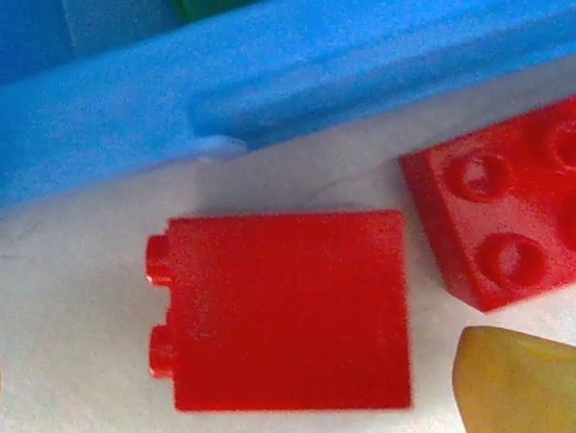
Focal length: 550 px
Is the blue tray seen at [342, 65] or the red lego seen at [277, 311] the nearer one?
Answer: The blue tray, it seems.
